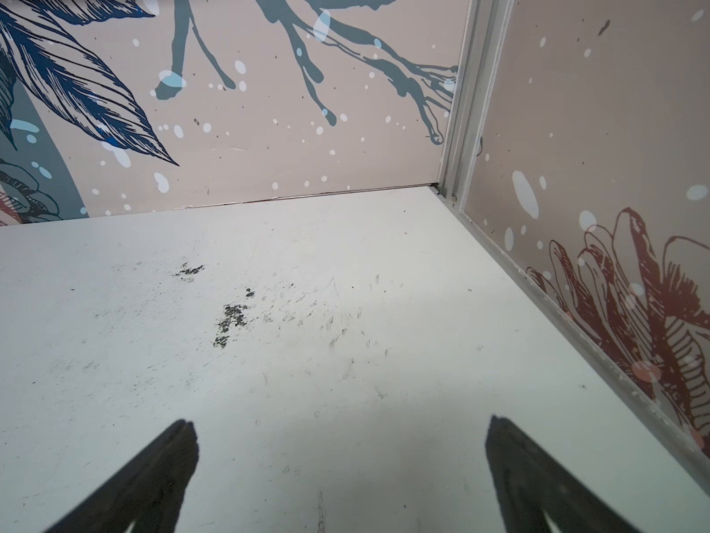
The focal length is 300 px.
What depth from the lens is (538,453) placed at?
7.9 centimetres

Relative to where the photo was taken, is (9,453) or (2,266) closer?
(9,453)

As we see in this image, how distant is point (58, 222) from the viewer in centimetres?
38.1

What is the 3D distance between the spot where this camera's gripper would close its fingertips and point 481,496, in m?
0.134

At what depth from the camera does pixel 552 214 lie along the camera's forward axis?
33.8 cm

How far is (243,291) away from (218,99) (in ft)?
0.864

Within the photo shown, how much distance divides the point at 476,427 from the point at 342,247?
0.216 m

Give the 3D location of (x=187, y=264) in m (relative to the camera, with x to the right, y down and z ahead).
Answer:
(-0.185, -0.002, 0.324)

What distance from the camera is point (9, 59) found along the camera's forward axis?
324mm

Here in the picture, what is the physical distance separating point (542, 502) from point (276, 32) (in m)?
0.460

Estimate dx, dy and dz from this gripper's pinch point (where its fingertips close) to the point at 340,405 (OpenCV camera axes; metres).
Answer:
(-0.006, 0.043, 0.118)

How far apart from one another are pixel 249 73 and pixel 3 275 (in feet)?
1.149

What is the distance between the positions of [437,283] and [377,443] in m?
0.163

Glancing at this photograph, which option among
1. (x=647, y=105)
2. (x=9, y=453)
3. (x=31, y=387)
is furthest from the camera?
(x=647, y=105)

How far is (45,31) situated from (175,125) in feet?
0.479

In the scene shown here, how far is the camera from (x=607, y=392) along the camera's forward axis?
22.5 cm

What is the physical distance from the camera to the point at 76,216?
1.392ft

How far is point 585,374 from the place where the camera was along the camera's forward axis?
0.236m

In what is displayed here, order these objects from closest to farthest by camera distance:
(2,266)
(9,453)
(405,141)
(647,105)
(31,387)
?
(9,453) → (31,387) → (647,105) → (2,266) → (405,141)

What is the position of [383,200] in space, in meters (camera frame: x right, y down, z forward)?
(0.041, -0.091, 0.444)

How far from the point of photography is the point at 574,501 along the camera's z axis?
0.215 ft

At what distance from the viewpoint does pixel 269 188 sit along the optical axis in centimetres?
47.0

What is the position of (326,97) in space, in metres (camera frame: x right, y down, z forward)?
(-0.040, -0.223, 0.417)

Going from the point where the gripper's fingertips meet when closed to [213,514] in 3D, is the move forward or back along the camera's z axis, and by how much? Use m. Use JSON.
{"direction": "forward", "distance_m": 0.069}

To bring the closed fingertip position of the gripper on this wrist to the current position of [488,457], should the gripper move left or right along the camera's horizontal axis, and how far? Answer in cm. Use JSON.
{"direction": "right", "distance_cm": 4.7}

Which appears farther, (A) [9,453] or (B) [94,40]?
(B) [94,40]

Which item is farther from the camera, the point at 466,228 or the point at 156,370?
the point at 466,228
